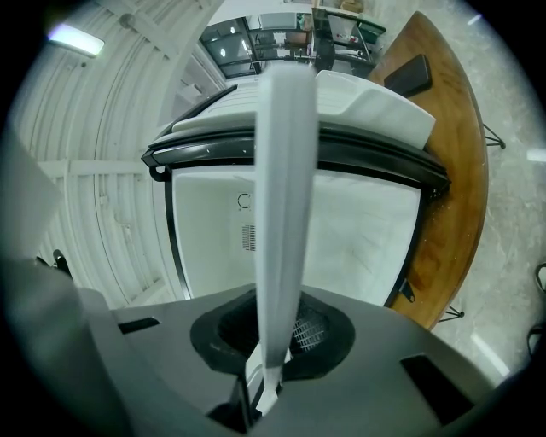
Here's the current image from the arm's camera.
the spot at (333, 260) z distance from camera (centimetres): 38.9
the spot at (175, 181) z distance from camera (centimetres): 17.9
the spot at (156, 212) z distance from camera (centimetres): 129.3
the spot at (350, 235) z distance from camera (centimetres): 36.5
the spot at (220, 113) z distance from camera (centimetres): 12.4
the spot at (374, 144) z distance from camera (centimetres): 10.6
